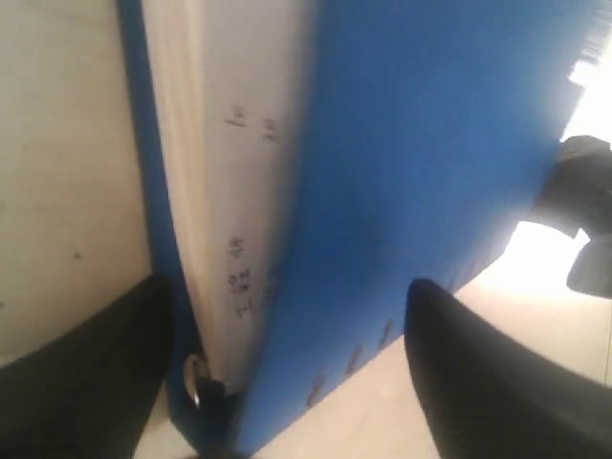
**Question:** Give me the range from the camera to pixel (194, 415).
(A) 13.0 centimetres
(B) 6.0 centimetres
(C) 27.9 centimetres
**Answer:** (A) 13.0 centimetres

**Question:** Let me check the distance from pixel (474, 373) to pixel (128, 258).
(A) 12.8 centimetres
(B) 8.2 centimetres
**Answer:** (B) 8.2 centimetres

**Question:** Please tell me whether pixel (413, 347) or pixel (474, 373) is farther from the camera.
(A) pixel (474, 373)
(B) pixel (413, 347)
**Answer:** (B) pixel (413, 347)

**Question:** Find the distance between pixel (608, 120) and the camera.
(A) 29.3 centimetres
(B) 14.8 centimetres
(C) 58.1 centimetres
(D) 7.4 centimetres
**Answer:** (C) 58.1 centimetres

